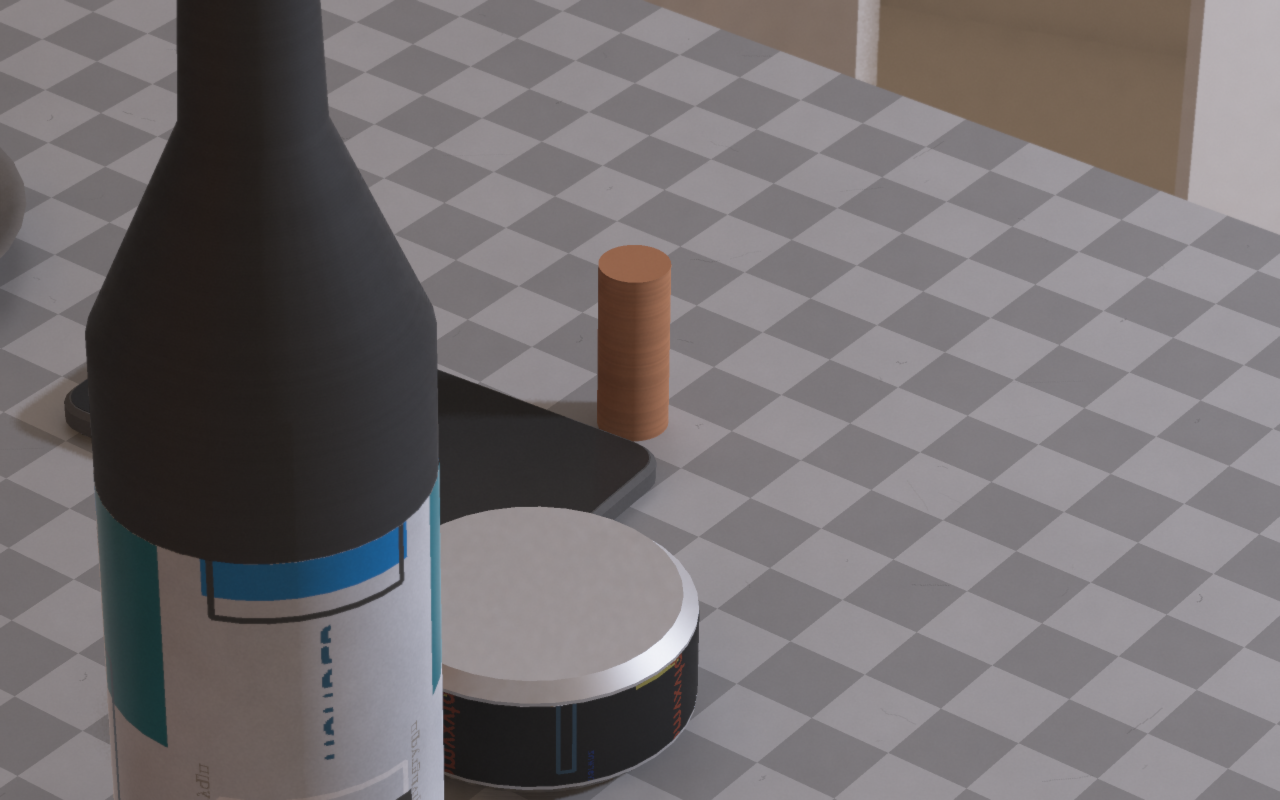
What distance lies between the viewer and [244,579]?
988 millimetres

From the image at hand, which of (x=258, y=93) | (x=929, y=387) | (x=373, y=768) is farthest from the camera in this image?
(x=929, y=387)

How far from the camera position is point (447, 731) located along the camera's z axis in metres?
1.155

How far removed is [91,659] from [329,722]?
0.693 feet

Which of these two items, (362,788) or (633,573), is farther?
(633,573)

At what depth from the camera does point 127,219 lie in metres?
1.399

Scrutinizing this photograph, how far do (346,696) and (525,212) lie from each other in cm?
41.4

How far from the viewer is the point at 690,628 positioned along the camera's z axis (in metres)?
1.170

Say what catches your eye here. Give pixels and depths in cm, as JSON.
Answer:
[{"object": "can", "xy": [561, 649], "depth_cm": 115.6}]

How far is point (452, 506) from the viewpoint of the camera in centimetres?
125.7

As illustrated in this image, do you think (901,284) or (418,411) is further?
(901,284)

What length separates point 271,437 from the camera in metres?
0.968

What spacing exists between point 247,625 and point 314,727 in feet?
0.104

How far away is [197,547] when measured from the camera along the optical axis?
0.986 metres

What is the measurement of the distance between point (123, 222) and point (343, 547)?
0.427m

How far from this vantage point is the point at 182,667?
1.005 m

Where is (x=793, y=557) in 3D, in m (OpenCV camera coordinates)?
(0.042, 0.043, 1.253)

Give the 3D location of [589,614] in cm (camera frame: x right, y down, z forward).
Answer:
(-1.3, 5.4, 116.9)
